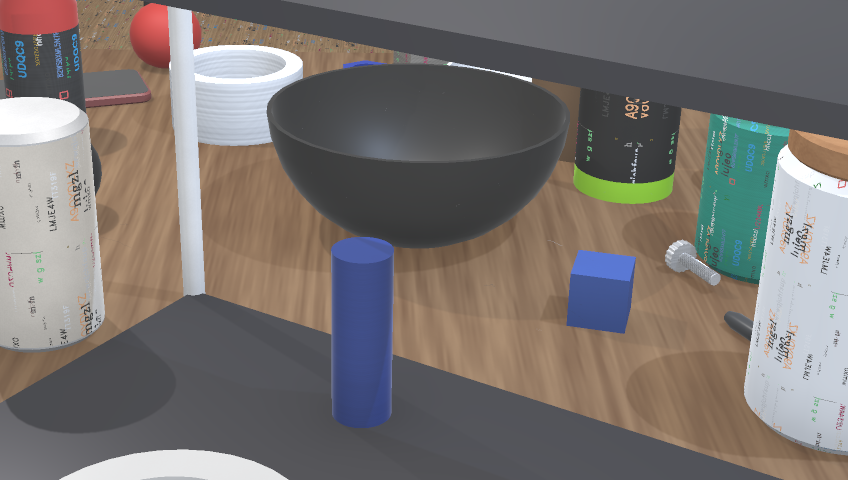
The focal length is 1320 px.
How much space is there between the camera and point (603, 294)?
727 millimetres

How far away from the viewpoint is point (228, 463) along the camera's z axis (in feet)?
1.69

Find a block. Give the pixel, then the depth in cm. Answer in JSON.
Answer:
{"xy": [600, 291], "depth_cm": 72.7}

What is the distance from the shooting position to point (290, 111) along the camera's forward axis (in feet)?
2.85

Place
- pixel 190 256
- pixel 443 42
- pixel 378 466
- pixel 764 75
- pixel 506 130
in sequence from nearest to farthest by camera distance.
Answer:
pixel 764 75 → pixel 443 42 → pixel 378 466 → pixel 190 256 → pixel 506 130

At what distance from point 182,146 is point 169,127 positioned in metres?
0.31

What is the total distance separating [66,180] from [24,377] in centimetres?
10.3

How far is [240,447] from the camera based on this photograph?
611 millimetres

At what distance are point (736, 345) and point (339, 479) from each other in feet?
0.83

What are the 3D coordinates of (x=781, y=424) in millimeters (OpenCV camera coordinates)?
(171, 88, 633)

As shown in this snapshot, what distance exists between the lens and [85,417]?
631mm

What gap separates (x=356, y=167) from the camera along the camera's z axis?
2.481 feet

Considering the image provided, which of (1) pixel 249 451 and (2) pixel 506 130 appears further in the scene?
(2) pixel 506 130

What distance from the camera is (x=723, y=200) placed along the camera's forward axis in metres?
0.78

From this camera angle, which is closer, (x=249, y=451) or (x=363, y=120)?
(x=249, y=451)

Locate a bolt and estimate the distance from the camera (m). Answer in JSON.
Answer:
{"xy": [687, 260], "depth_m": 0.795}

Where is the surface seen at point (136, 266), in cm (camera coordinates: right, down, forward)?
(-17.3, 1.6, 79.5)

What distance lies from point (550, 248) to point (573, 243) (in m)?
0.02

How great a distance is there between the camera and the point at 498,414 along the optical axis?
25.31 inches
